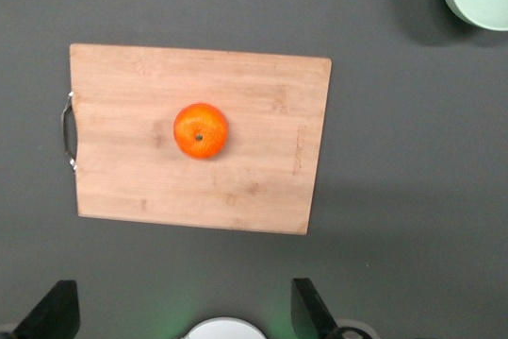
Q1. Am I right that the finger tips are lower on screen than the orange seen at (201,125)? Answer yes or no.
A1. Yes

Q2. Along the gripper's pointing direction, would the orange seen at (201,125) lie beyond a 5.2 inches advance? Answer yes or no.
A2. Yes

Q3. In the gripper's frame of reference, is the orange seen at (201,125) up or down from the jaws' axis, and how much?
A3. 3.3 inches up

